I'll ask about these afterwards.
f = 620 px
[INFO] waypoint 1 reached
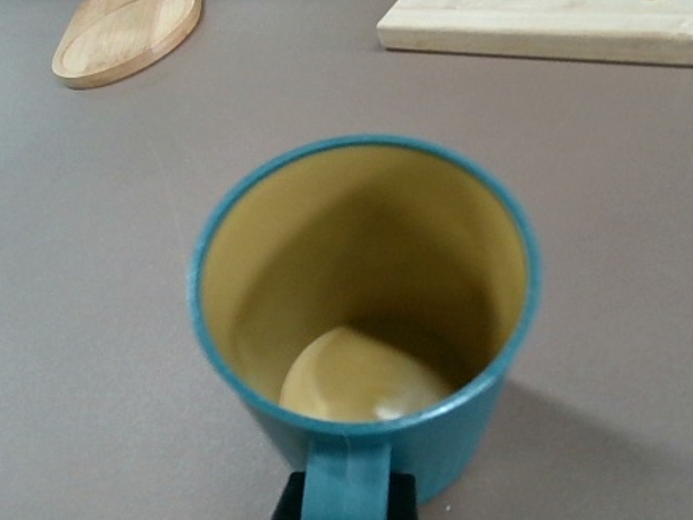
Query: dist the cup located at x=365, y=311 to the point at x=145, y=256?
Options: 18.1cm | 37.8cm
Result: 18.1cm
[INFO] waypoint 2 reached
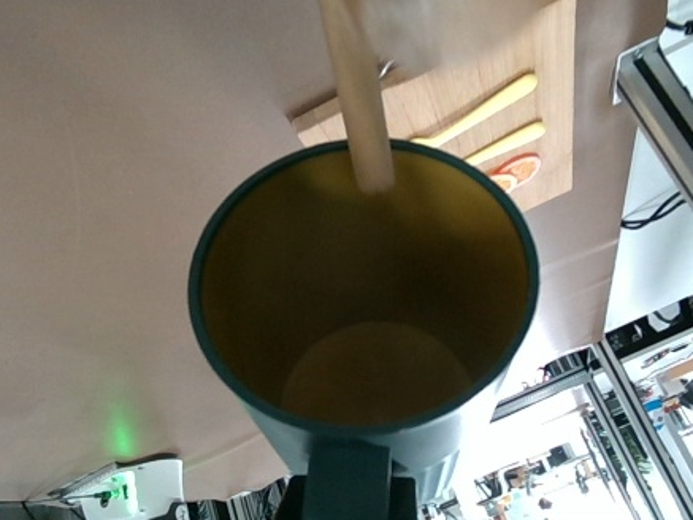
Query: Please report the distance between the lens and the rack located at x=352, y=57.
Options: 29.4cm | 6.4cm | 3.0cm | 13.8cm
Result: 13.8cm
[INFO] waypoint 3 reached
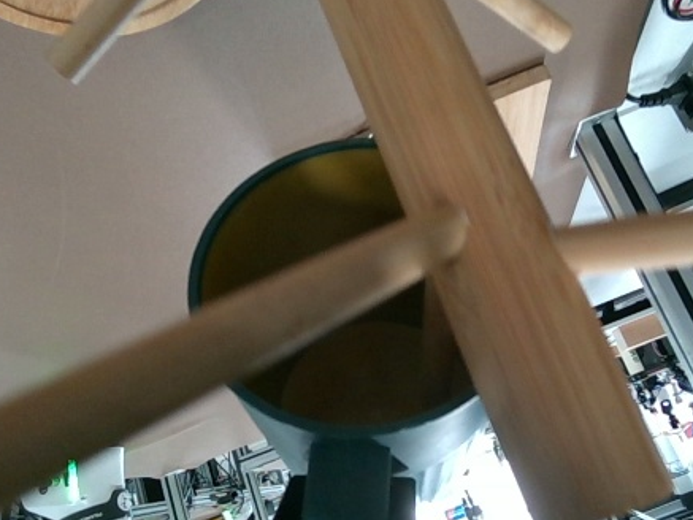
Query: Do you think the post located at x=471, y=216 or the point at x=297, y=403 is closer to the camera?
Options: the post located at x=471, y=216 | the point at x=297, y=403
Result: the post located at x=471, y=216
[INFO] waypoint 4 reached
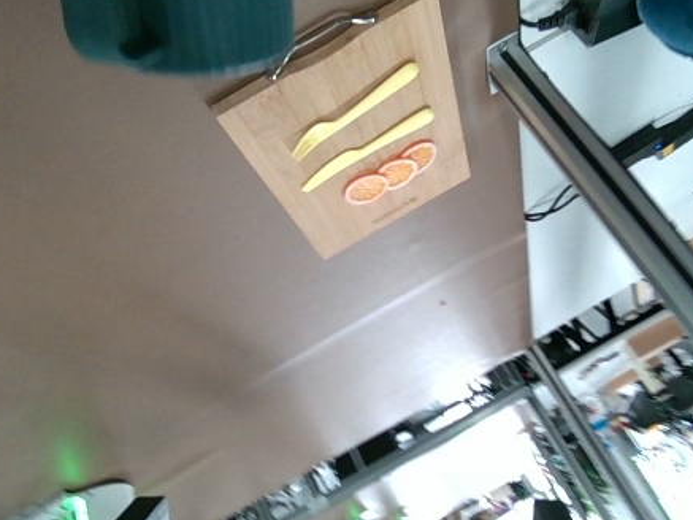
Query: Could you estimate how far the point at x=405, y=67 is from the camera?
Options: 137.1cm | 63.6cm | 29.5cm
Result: 63.6cm
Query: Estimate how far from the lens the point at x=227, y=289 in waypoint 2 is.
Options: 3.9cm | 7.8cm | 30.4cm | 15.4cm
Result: 15.4cm
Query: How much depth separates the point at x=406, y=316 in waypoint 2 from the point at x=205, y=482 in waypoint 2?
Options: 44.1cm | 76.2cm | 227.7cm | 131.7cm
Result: 131.7cm
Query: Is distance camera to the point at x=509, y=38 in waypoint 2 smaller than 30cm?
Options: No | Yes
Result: No
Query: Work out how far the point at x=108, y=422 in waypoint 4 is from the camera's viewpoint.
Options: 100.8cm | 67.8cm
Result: 100.8cm
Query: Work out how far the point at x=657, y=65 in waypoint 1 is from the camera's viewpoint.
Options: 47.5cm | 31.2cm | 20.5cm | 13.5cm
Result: 31.2cm
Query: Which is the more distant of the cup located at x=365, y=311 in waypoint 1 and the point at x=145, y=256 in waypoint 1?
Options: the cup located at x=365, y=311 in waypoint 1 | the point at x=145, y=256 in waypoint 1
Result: the point at x=145, y=256 in waypoint 1
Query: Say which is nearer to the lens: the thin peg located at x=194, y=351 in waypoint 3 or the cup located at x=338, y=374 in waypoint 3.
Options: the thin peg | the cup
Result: the thin peg
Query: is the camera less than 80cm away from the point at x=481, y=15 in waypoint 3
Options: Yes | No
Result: Yes
